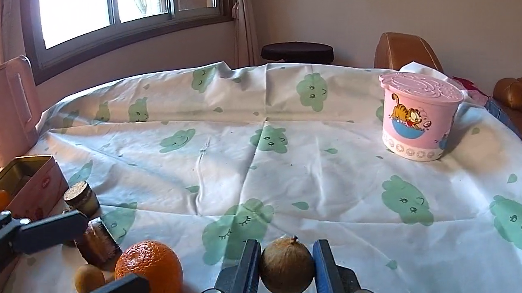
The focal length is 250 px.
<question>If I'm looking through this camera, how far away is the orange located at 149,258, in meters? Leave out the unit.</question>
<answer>0.129</answer>
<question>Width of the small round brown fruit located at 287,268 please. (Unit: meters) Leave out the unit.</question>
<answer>0.025</answer>
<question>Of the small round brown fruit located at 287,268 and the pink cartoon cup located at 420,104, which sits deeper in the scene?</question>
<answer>pink cartoon cup</answer>
